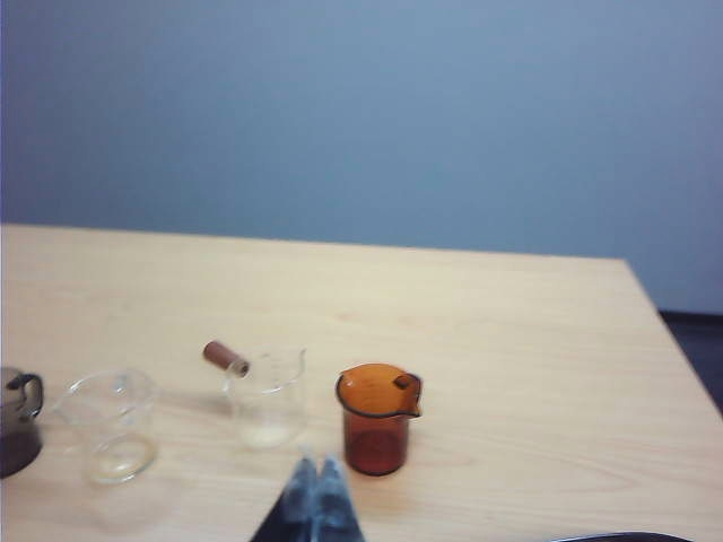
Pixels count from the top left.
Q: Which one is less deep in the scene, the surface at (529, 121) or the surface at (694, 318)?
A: the surface at (529, 121)
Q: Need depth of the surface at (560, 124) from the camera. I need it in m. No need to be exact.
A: 1.6 meters
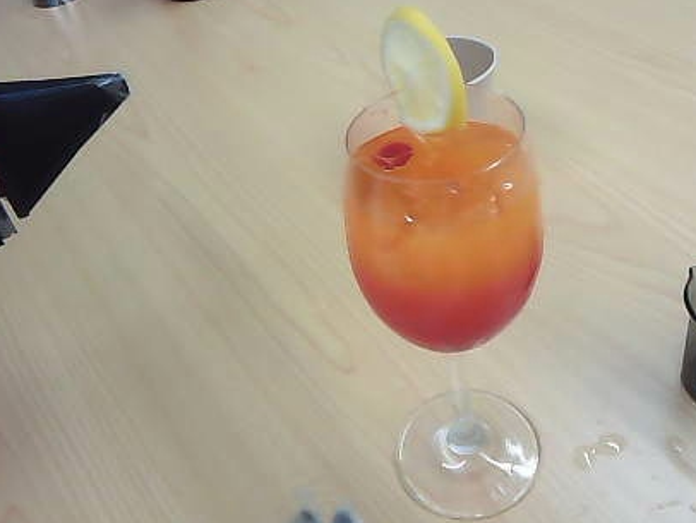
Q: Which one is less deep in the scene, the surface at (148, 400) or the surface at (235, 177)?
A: the surface at (148, 400)
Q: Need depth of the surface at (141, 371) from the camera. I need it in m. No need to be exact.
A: 0.5 meters
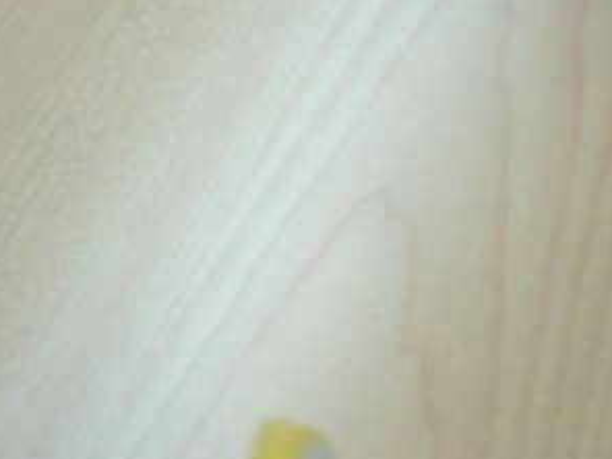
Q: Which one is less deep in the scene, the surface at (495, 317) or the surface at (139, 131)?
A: the surface at (495, 317)
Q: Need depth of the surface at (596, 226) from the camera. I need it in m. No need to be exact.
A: 0.2 meters
